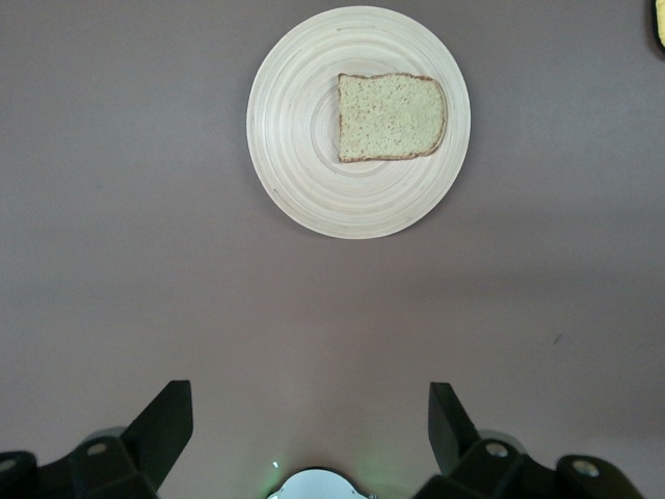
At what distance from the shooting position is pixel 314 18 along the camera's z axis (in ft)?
1.723

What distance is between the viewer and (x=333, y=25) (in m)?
0.529

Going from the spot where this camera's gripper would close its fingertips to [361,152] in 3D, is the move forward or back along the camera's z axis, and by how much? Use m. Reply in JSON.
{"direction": "forward", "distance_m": 0.396}

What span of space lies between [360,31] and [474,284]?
396 mm

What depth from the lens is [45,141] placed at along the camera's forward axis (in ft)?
2.009

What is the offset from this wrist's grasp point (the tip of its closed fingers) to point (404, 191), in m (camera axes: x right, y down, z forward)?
(0.108, -0.151, 0.410)

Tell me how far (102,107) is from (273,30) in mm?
280

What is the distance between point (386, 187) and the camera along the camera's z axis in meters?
0.580

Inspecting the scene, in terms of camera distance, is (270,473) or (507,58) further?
(270,473)

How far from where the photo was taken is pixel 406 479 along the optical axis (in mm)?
703

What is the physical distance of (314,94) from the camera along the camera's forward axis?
56.2 centimetres

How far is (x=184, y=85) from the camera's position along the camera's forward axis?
0.583 meters

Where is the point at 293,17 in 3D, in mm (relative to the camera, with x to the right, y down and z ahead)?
(-59, -331, 559)

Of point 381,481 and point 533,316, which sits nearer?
point 533,316

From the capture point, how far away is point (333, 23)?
528mm

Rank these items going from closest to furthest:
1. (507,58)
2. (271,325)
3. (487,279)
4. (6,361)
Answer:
(507,58), (487,279), (271,325), (6,361)

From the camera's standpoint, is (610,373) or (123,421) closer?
(610,373)

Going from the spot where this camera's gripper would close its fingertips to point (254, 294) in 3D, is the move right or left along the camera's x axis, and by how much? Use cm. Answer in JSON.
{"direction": "left", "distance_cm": 12.1}

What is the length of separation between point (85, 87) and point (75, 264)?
276 mm

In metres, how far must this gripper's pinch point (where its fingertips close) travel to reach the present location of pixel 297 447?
0.608

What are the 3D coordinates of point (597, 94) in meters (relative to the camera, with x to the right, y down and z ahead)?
(0.360, -0.220, 0.549)

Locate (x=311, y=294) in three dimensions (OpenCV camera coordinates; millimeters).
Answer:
(-39, 64, 640)

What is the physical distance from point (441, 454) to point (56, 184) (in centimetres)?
70.6

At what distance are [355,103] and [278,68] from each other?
0.374ft

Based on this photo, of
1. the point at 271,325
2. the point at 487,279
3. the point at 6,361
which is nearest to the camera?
the point at 487,279

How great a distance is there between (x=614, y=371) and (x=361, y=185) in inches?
19.68

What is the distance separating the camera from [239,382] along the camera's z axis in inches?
26.83
